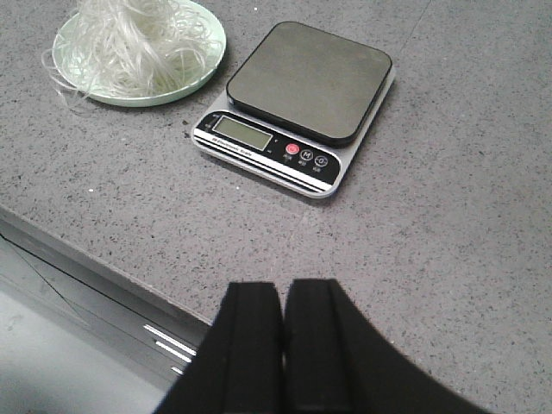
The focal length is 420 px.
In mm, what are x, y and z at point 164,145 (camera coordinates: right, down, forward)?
(-106, -50, 414)

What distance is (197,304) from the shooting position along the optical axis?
1.071 ft

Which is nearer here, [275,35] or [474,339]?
[474,339]

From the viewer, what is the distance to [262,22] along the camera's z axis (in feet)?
1.753

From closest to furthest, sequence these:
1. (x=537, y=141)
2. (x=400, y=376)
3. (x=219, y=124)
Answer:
1. (x=400, y=376)
2. (x=219, y=124)
3. (x=537, y=141)

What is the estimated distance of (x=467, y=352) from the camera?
31.8 cm

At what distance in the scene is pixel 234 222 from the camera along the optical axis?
369 mm

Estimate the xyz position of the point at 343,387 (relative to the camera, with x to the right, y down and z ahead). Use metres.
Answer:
(0.012, 0.033, 0.074)

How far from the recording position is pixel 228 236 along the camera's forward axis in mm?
361

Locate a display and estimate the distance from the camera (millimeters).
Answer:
(239, 131), 400 millimeters

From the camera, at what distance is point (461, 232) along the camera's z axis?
0.376m

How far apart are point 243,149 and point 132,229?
0.120m

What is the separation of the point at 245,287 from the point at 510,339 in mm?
301

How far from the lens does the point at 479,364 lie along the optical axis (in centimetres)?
31.3

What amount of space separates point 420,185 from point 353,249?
100 mm

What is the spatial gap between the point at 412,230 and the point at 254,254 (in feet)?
0.461

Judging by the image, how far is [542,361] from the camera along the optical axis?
1.038 feet

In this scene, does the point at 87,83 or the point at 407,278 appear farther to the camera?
the point at 87,83
